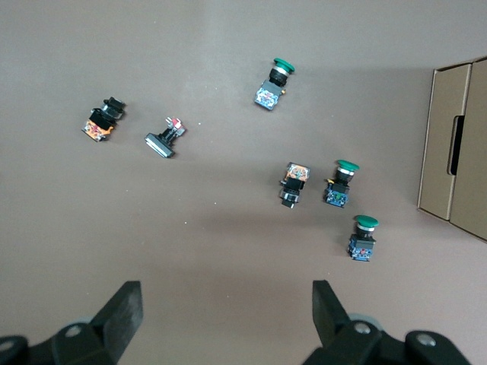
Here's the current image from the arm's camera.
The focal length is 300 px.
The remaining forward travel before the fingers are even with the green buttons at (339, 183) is 0.353 metres.
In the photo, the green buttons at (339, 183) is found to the right of the gripper.
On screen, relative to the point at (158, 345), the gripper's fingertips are higher.
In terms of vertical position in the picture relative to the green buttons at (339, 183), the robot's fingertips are further down.
